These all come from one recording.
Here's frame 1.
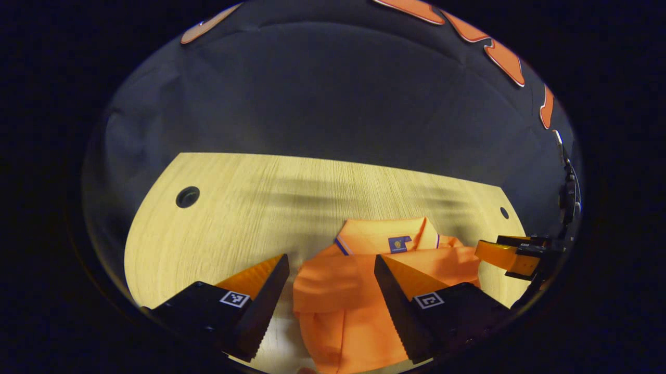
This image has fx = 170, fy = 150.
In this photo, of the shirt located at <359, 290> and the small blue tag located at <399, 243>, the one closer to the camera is the shirt.
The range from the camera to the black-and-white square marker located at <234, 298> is 0.059 m.
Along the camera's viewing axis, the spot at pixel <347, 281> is 0.184 m out.
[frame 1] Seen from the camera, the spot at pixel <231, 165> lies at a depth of 0.323 m.
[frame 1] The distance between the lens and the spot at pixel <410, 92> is 0.196 m.
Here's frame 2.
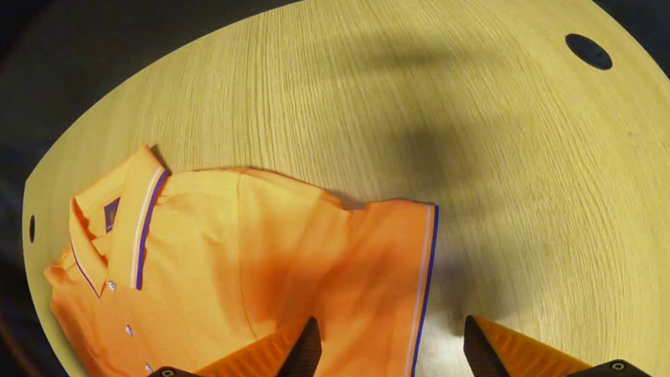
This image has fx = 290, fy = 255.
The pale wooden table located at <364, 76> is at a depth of 0.186 m.
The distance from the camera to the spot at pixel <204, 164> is 0.195 m.
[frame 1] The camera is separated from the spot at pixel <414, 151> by 0.310 m.
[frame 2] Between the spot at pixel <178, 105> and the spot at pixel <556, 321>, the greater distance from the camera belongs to the spot at pixel <178, 105>.
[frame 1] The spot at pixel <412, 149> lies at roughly 0.306 m from the camera.
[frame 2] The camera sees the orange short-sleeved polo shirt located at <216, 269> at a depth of 0.165 m.
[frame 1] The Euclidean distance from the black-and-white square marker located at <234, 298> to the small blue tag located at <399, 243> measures 0.232 m.
